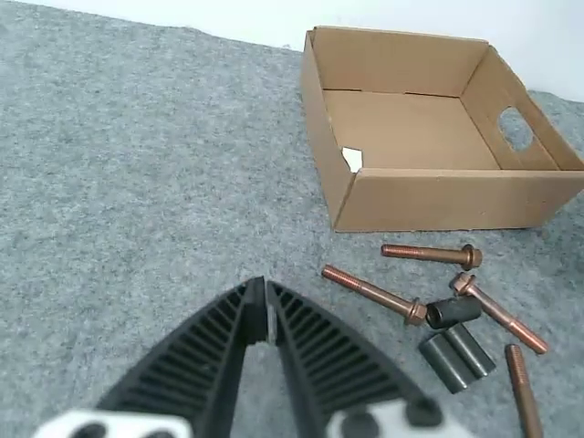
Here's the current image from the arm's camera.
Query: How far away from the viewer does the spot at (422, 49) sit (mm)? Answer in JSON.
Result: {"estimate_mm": 409}
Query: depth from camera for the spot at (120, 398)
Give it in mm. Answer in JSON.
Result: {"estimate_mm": 81}
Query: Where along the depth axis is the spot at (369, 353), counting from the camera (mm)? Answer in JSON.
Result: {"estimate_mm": 94}
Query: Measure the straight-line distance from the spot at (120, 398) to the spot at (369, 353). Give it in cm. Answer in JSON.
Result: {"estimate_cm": 5.3}
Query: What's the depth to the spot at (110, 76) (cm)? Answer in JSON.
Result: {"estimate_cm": 38.5}
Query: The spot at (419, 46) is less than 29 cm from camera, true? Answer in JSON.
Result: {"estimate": false}
